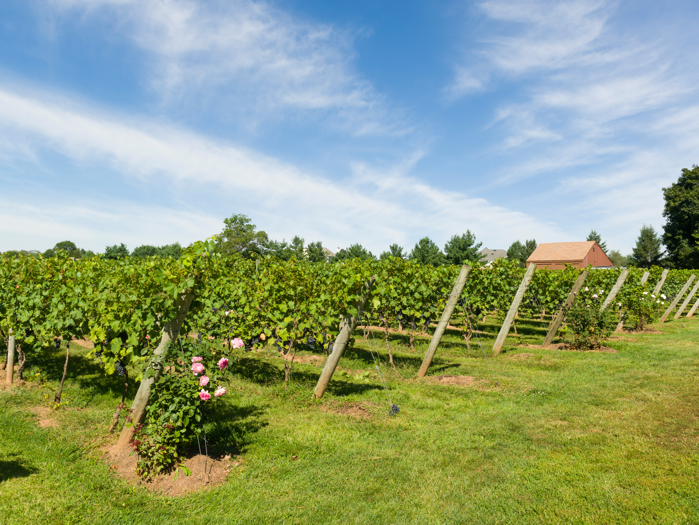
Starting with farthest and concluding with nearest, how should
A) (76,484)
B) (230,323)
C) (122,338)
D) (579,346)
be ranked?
1. (579,346)
2. (230,323)
3. (122,338)
4. (76,484)

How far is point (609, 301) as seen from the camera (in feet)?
37.8

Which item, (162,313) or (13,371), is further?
(13,371)

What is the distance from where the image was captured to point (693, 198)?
120ft

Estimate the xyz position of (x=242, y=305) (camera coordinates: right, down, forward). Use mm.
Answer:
(-2088, 847, 7388)

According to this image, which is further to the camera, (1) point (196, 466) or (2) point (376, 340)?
(2) point (376, 340)

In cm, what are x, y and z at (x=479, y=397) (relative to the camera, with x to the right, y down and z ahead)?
(200, 210, 590)

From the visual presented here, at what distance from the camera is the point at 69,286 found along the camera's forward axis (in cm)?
525

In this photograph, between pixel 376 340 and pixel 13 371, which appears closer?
pixel 13 371

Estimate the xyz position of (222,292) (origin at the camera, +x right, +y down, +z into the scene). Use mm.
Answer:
(-2302, 550, 6911)

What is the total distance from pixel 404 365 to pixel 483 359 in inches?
81.4

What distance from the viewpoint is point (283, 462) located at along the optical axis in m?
3.76

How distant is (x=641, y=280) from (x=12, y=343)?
17.7 m

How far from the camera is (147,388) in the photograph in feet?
12.2

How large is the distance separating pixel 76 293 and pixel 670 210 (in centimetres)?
5143

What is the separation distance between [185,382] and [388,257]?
5.67m

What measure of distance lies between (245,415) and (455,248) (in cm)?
3438

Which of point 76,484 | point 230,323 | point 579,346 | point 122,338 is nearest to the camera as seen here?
point 76,484

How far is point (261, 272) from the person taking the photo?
9.06 m

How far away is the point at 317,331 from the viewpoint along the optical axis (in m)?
6.70

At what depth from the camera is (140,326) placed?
387 centimetres

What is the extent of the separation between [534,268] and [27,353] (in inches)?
468

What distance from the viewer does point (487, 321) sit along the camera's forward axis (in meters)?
15.8
